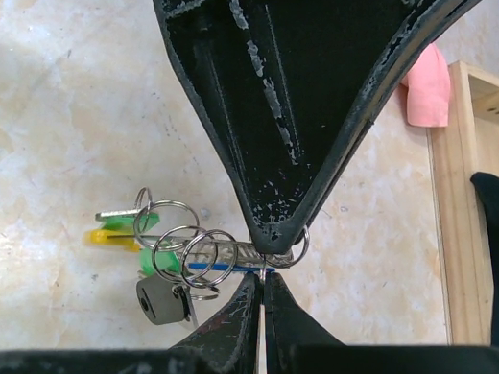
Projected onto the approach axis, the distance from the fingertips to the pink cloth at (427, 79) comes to 31 centimeters.
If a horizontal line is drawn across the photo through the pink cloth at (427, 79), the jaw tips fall below it.
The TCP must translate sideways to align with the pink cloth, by 17 centimeters right.
